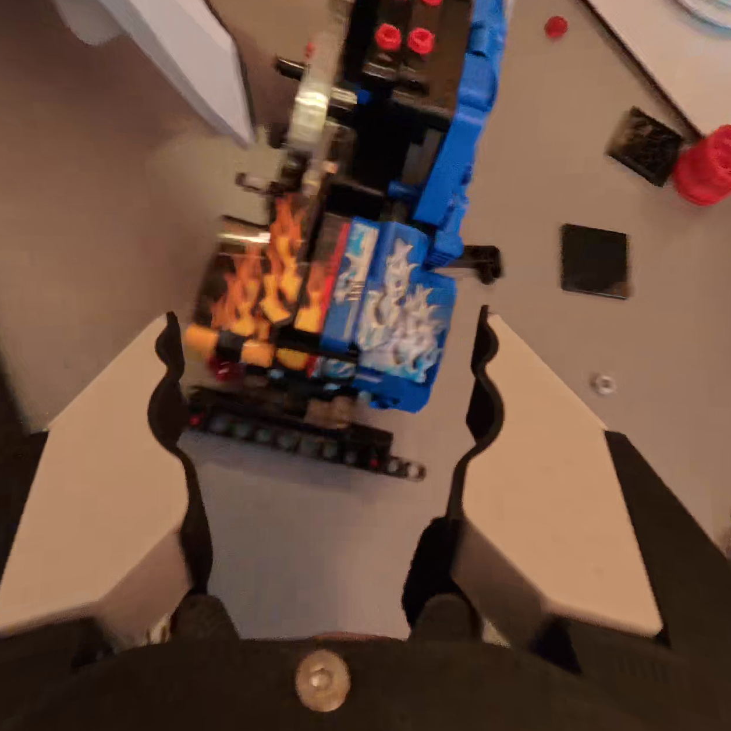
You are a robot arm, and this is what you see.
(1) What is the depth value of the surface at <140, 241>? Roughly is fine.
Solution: About 0.18 metres from the camera.
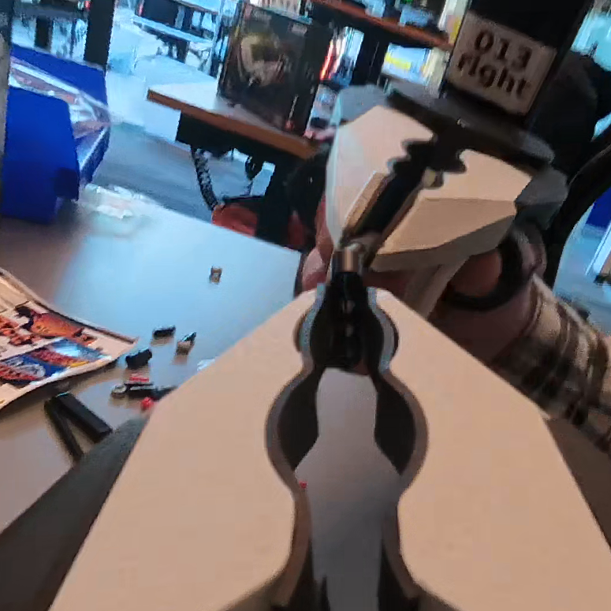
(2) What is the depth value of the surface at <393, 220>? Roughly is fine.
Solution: About 0.16 metres from the camera.
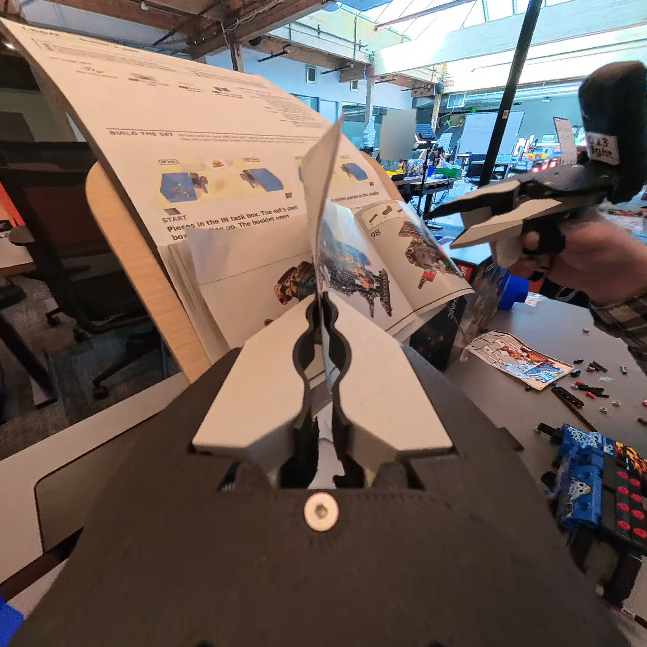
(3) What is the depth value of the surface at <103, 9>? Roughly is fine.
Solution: About 4.41 metres from the camera.
